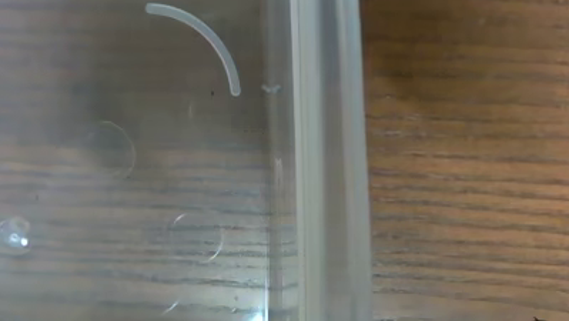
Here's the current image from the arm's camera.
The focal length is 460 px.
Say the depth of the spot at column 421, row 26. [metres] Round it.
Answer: About 0.15 m
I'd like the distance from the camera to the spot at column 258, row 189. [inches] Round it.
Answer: About 6 in
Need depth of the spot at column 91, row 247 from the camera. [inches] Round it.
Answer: About 6 in
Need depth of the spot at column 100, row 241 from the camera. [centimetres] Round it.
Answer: About 16 cm
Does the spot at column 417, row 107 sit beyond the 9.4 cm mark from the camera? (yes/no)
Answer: Yes
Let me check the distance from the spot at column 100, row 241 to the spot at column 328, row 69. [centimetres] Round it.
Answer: About 10 cm
